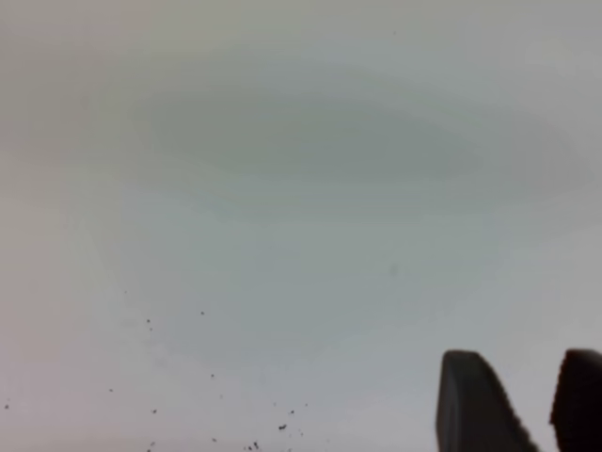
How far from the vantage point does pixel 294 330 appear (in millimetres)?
280

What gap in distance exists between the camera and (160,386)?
27.2cm

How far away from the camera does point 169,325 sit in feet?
0.90

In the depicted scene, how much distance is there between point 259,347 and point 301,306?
29 millimetres

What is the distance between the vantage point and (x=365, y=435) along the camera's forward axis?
0.28m

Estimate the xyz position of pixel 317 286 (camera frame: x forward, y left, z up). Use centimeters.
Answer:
(28.2, -1.3, -2.2)

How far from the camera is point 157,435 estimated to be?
269mm

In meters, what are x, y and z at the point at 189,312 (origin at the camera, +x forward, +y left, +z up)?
(0.275, 0.049, -0.033)

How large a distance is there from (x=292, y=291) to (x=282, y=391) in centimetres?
4.8

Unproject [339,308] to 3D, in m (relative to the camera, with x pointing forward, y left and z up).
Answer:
(0.282, -0.024, -0.032)

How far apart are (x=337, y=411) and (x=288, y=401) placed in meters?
0.02

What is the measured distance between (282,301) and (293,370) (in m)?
0.03

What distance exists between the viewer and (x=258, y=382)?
276 mm

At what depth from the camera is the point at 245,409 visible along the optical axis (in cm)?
27.5

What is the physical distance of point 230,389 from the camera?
27.5 cm

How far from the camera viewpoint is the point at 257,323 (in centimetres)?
27.7
